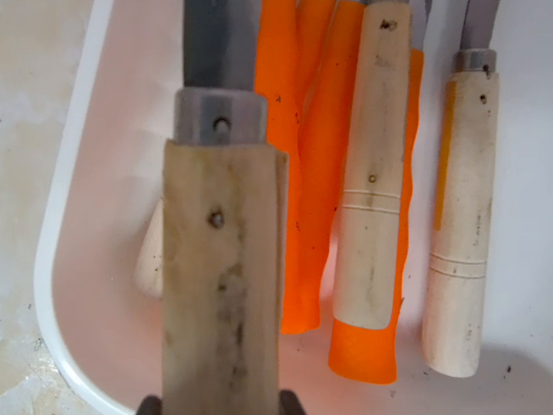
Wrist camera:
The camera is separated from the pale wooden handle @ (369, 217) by 7 in.
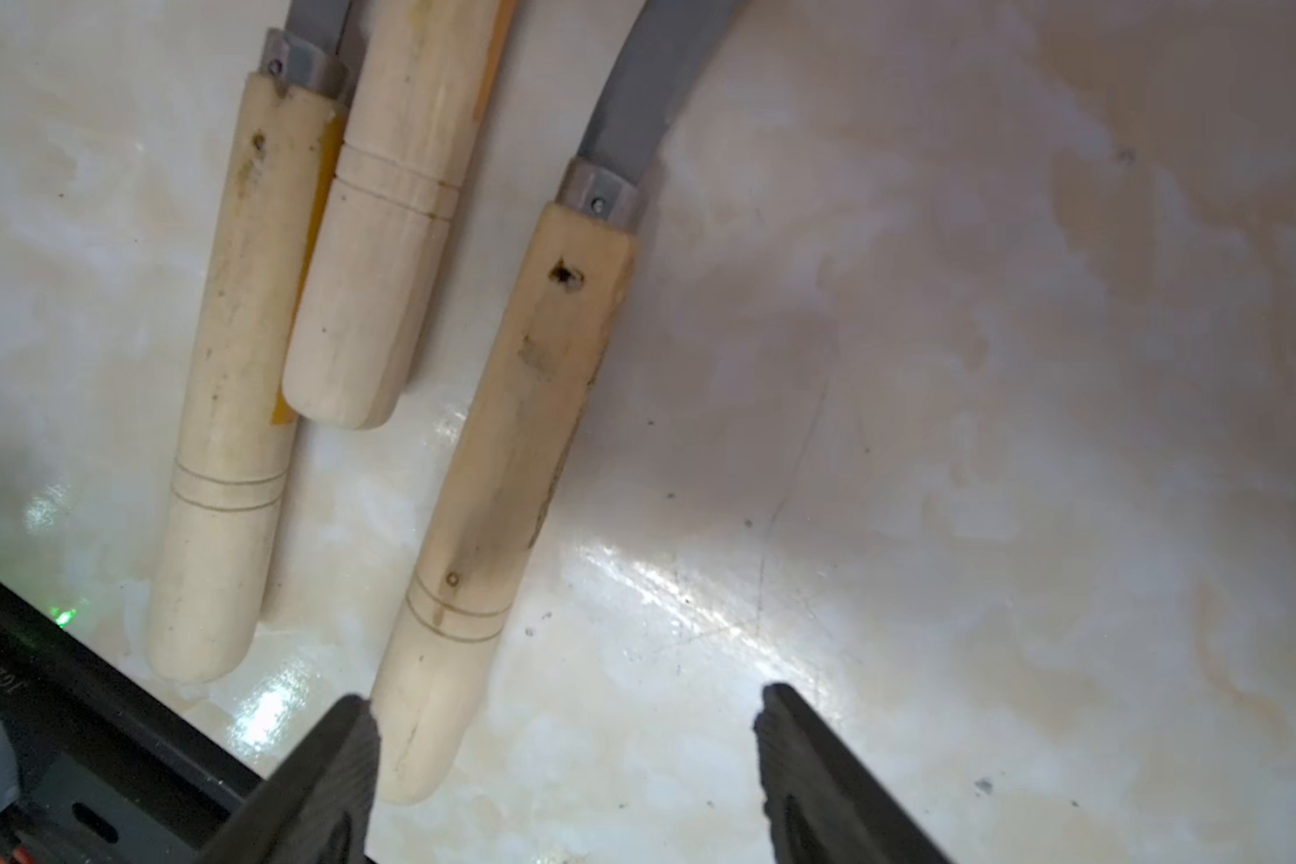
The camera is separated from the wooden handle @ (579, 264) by 4 in.
